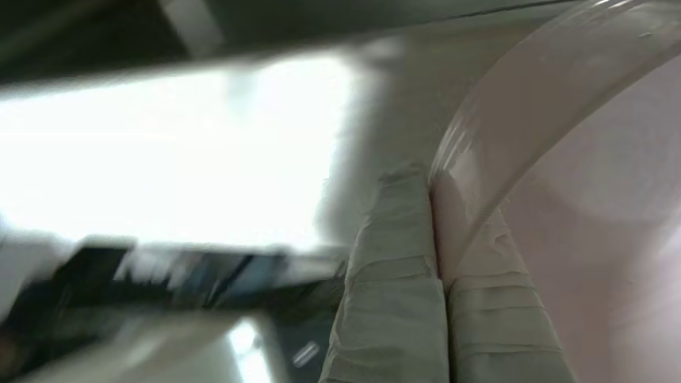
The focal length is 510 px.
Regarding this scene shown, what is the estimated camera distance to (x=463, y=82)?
17.1 cm

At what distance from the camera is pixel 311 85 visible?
199mm

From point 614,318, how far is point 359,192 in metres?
0.11

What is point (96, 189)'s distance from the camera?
31.3 cm

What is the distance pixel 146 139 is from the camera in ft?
0.87

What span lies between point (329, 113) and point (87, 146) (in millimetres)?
161

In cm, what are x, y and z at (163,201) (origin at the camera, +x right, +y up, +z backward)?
(-9.7, -0.6, -29.1)

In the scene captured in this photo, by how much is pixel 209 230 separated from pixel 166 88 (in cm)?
8.4

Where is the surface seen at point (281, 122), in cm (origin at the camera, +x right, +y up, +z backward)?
(-2.4, 2.9, -21.8)

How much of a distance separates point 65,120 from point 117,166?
0.115ft

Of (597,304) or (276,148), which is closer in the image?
(597,304)

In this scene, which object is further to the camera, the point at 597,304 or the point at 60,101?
the point at 60,101

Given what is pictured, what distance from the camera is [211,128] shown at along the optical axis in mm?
240

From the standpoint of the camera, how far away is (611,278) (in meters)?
0.16

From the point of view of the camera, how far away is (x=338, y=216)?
23.4 centimetres

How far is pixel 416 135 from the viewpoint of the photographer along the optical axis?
190mm
